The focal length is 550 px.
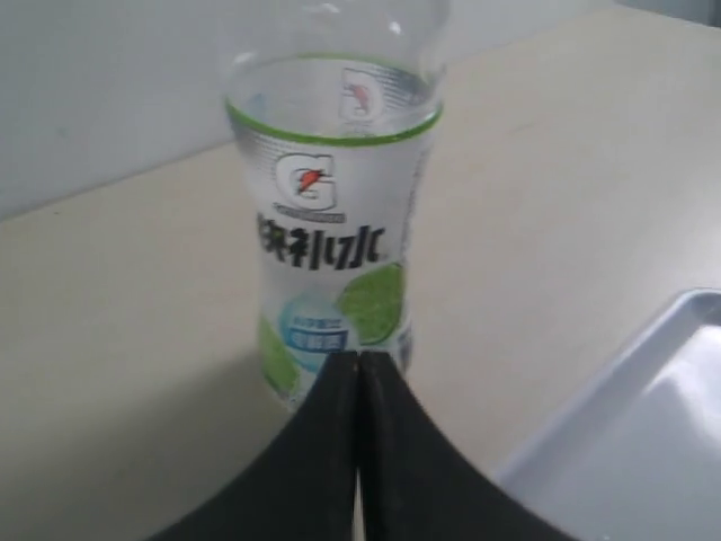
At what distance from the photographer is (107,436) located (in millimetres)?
250

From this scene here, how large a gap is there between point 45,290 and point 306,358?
0.189 meters

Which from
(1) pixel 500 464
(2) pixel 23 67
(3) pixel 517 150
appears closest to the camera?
(1) pixel 500 464

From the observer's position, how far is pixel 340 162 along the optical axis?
178 mm

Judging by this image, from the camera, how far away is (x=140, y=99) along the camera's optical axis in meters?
0.378

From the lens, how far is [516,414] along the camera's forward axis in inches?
10.26

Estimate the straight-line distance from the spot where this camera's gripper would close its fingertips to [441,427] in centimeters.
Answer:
15.0

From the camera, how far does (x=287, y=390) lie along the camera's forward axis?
24.7 centimetres

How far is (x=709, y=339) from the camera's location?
0.300 metres

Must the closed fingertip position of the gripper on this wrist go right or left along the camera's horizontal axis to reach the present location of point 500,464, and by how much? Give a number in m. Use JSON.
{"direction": "right", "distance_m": 0.059}

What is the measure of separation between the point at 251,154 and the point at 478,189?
0.859ft

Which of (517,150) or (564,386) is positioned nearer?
(564,386)

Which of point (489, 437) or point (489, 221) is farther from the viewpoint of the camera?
point (489, 221)

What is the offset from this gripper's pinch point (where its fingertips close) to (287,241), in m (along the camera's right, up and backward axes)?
(-0.028, 0.033, -0.083)

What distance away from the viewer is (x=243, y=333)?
0.301 meters

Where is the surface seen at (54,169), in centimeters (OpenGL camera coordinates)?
(-19.8, 4.9, -36.4)

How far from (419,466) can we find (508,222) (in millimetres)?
325

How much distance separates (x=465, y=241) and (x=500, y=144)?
0.142 metres

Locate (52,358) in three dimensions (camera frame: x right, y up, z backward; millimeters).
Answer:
(-156, -58, -285)

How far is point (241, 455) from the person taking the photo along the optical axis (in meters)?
0.243

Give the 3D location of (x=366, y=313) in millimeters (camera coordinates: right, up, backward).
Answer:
(3, -27, -220)

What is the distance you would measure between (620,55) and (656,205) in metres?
0.310

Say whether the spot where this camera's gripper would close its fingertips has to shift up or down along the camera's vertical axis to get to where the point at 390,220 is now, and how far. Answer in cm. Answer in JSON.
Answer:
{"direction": "up", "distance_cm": 4.1}

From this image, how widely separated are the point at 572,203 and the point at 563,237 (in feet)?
0.144

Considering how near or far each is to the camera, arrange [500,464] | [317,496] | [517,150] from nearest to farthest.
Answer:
[317,496] < [500,464] < [517,150]

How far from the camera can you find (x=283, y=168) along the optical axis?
0.593 feet

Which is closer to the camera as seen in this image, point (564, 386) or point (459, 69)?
point (564, 386)
